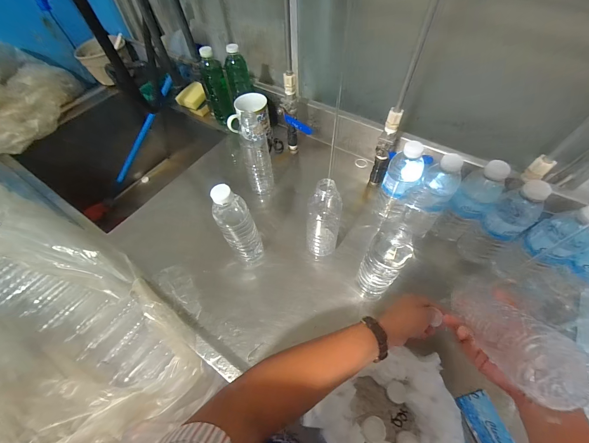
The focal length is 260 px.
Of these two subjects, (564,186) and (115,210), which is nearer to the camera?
(564,186)

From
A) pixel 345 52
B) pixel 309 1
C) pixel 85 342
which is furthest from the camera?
pixel 85 342

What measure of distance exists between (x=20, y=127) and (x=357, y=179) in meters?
0.985

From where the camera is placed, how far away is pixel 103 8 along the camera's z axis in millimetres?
884

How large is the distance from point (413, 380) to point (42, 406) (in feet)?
2.161

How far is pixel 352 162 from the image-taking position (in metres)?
0.715

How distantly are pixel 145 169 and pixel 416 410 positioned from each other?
1.297 metres

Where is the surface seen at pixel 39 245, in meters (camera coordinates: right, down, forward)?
(-0.544, 0.051, 0.560)

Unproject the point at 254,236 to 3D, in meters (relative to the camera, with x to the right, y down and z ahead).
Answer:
(-0.077, 0.029, 0.506)

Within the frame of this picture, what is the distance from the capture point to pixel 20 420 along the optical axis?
0.446 m

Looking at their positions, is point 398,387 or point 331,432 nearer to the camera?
point 331,432

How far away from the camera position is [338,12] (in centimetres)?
61.1

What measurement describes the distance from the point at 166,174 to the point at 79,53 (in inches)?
21.09

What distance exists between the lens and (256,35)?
2.606ft

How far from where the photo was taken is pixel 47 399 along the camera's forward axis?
492 millimetres

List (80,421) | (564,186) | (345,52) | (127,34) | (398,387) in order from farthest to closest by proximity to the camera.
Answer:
(127,34) → (345,52) → (564,186) → (80,421) → (398,387)

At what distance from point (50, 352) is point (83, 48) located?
0.942 meters

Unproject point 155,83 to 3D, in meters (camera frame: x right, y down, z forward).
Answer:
(-0.478, -0.473, 0.902)

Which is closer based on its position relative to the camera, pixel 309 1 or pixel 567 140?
pixel 567 140

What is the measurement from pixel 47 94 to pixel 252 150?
2.477 feet

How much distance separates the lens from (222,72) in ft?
2.351

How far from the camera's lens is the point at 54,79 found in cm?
81.8

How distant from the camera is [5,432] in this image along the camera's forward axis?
433 mm
